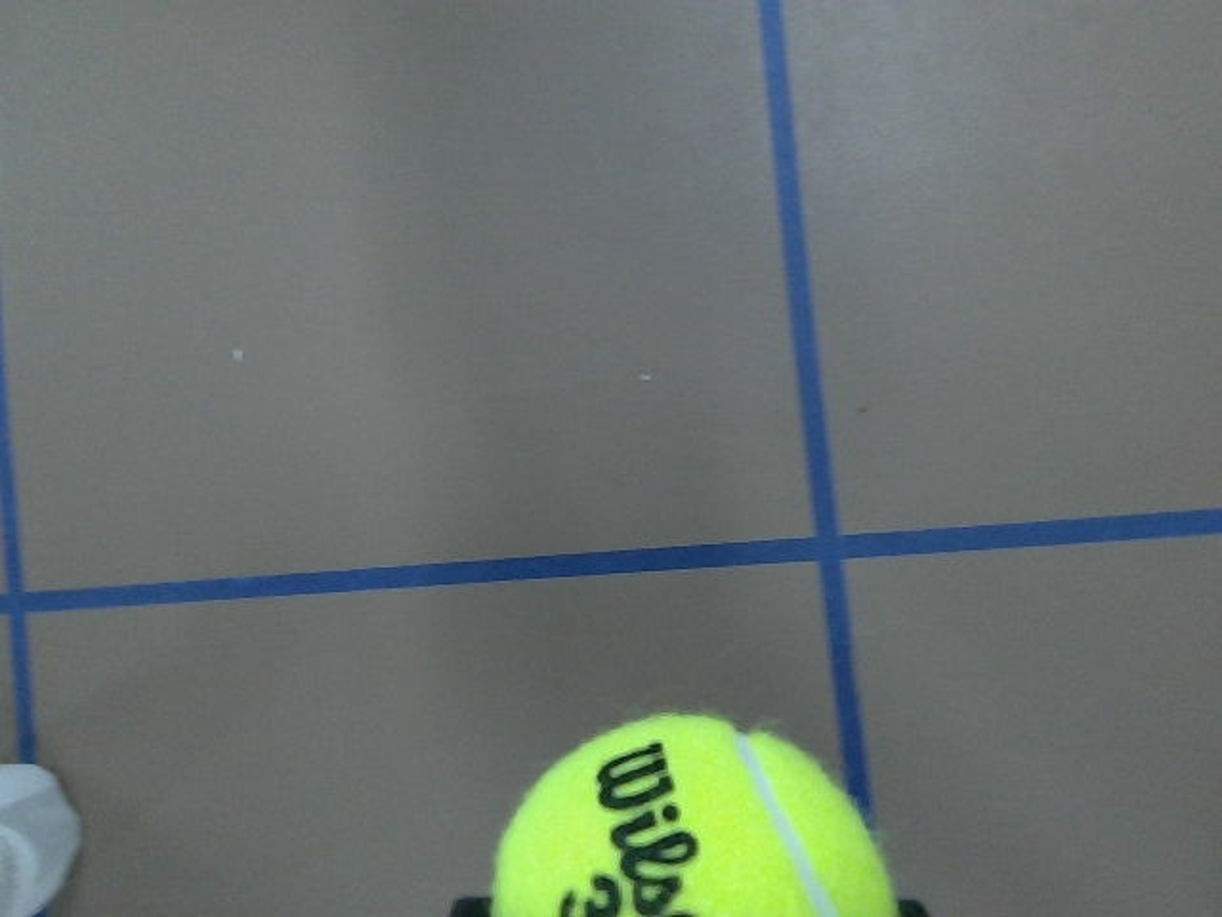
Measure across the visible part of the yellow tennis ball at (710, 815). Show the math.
Actual size ≈ 5.0 cm
Edges: (516, 815), (858, 815)
Size in the image = 858 - 516 = 342 px
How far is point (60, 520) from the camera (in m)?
0.404
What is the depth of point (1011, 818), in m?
0.344
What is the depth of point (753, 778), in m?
0.120
